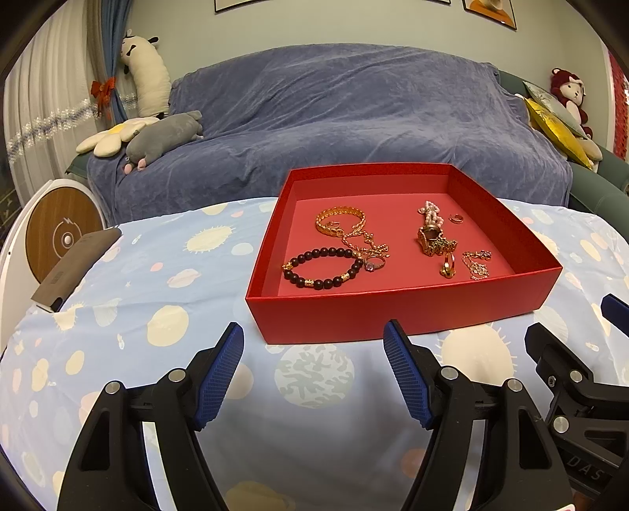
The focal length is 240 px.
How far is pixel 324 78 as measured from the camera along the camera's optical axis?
35.91 inches

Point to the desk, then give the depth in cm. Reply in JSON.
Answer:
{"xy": [164, 298], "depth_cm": 21.2}

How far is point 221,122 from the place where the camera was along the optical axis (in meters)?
1.073

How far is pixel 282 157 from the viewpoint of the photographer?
718 millimetres

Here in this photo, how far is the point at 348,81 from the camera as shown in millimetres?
909

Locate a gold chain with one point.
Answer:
(363, 241)

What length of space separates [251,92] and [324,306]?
4.347 ft

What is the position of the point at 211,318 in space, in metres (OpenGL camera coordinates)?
(-0.089, -0.046, -0.190)

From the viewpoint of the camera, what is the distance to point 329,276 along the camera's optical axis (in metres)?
0.217

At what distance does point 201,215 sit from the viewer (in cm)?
34.3

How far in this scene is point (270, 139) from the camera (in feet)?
2.546

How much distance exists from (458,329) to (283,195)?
0.723 feet

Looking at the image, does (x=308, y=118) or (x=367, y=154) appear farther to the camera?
(x=308, y=118)

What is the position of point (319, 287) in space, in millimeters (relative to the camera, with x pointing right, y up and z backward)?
(3, -20, -205)

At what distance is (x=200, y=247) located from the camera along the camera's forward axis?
28.0 centimetres

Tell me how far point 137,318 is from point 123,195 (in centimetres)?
96.4

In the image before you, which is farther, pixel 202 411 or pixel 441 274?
pixel 441 274

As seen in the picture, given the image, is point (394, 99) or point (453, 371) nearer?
point (453, 371)

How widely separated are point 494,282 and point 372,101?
43.20 inches
